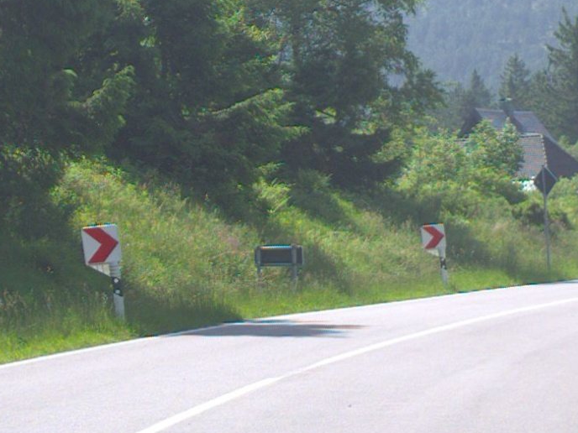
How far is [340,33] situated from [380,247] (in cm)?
1387

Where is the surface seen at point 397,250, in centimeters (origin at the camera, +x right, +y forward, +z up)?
(248, 6577, -78)

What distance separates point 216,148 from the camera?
200 feet

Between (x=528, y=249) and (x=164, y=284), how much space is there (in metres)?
30.0

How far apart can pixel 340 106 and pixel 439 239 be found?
815 cm

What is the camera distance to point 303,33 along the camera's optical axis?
78382 mm

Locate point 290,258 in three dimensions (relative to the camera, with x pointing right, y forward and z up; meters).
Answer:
(0.03, 54.75, -0.80)

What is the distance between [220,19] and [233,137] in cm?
327

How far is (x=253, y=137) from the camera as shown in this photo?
205 feet

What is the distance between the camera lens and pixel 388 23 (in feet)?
257

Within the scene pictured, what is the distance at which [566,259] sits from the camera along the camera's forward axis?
79019mm

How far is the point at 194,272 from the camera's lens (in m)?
50.4

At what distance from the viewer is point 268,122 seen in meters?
63.2

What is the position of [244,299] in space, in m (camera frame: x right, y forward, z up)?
(-0.70, 45.71, -1.30)

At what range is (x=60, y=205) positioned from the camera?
46.4 m

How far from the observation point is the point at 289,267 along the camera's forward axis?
55.1 m
